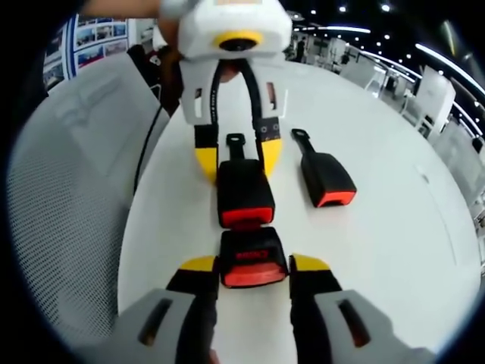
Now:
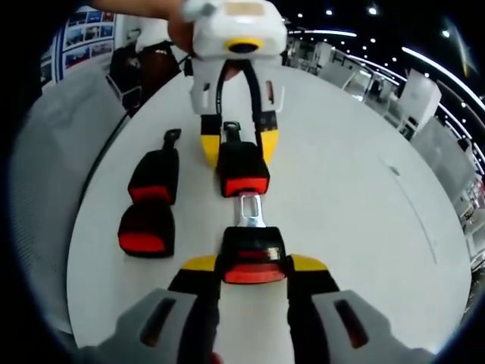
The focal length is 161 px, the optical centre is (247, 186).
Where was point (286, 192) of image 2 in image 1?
[359, 204]
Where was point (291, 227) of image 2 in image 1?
[368, 237]
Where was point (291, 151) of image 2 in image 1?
[352, 162]
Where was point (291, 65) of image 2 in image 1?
[307, 62]
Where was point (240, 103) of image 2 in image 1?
[289, 106]
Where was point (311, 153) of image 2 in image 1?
[367, 164]
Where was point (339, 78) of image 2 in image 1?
[361, 78]
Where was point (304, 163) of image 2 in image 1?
[365, 174]
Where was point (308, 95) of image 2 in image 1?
[342, 99]
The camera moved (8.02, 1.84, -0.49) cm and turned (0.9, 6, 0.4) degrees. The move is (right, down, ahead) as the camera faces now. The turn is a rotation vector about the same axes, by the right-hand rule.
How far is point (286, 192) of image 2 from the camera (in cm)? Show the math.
In image 1: (359, 204)
Lens distortion: too large to triangulate
Estimated depth ≈ 19.0 cm
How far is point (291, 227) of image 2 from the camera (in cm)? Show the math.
In image 1: (368, 237)
Lens distortion: too large to triangulate
Estimated depth ≈ 15.9 cm
